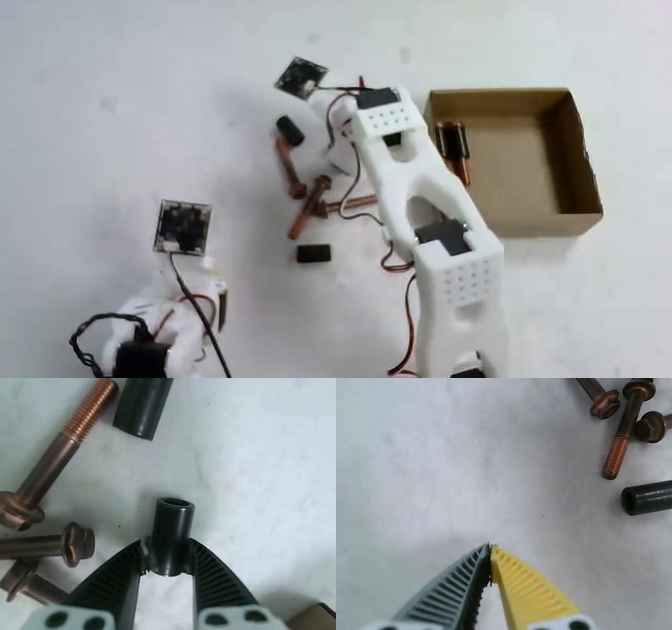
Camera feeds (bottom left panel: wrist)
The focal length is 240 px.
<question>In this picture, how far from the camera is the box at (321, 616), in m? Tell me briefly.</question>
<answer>The box at (321, 616) sits 0.14m from the camera.</answer>
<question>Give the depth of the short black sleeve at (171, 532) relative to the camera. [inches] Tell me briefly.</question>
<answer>The short black sleeve at (171, 532) lies at roughly 5in from the camera.</answer>
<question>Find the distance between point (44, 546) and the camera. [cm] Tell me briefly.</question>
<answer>The distance from the camera to point (44, 546) is 11cm.</answer>
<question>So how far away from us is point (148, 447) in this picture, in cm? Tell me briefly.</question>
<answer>The z-distance from the camera to point (148, 447) is 11cm.</answer>
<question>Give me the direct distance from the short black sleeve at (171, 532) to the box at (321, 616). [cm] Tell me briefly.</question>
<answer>The estimated distance from the box at (321, 616) to the short black sleeve at (171, 532) is 10cm.</answer>
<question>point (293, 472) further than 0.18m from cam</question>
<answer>nope</answer>
